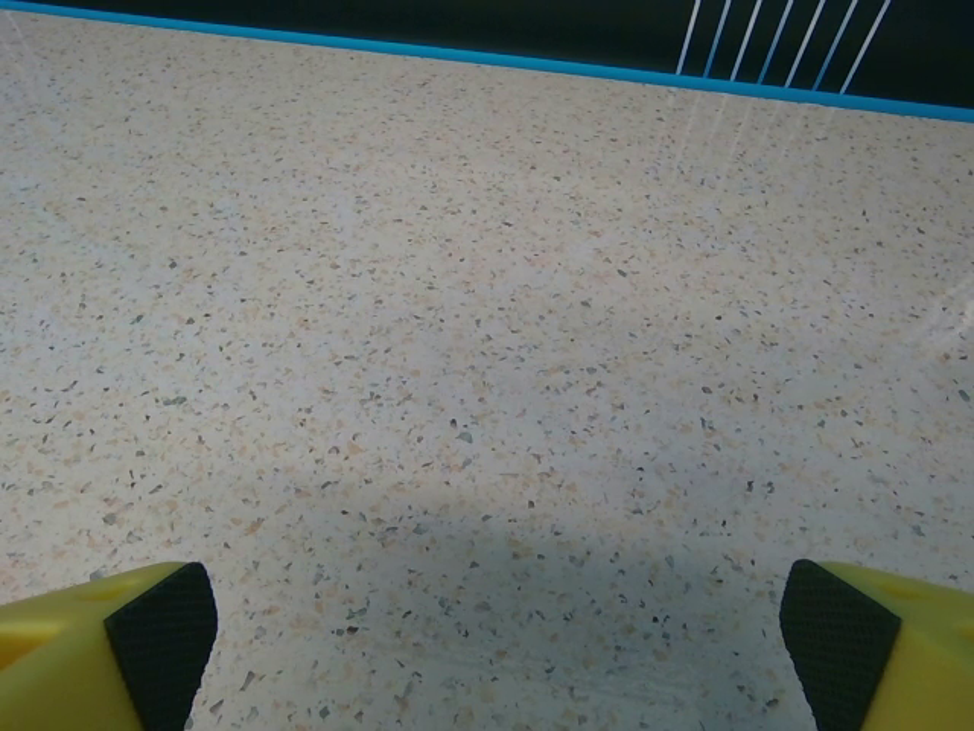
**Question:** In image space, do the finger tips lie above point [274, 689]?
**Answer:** Yes.

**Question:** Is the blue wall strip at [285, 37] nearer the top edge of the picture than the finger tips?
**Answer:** Yes.

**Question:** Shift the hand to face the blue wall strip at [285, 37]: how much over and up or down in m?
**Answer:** That's 0.140 m to the left and 0.098 m up.

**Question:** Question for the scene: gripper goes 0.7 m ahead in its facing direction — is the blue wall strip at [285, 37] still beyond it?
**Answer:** no

